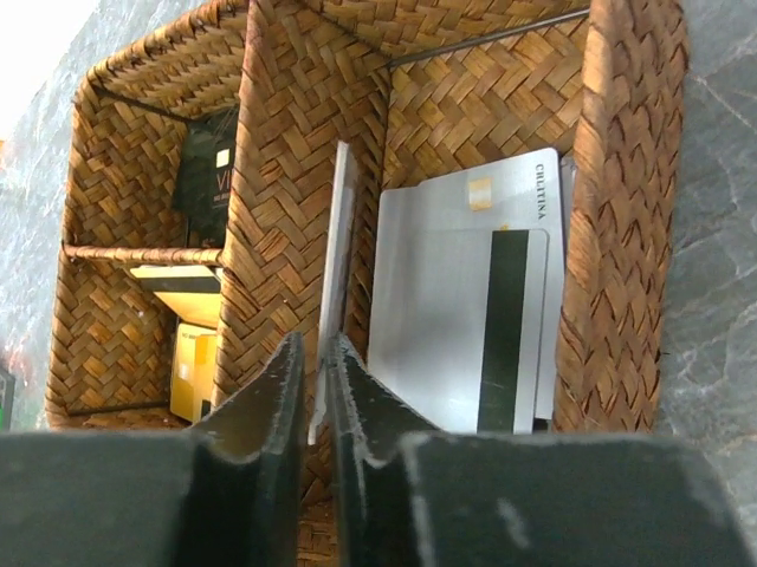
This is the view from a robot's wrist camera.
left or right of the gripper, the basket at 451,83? right
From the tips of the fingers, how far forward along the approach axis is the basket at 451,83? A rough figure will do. roughly 11 centimeters
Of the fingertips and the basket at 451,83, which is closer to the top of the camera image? the basket at 451,83
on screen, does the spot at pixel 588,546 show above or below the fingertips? below
